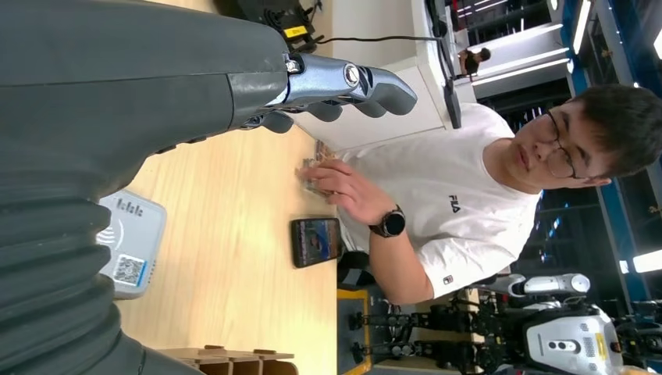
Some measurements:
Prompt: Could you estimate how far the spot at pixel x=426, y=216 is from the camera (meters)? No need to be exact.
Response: Maybe 0.78 m.

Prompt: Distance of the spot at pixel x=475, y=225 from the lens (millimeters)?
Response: About 734 mm.

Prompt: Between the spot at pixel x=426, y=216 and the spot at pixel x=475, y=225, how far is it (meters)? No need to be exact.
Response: 0.11 m

